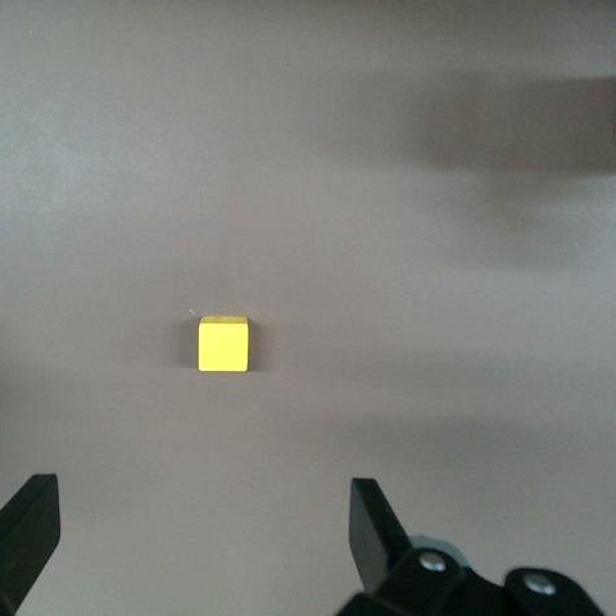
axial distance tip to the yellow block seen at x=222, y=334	34 cm
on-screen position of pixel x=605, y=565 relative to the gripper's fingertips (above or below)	below
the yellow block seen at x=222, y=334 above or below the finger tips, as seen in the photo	above
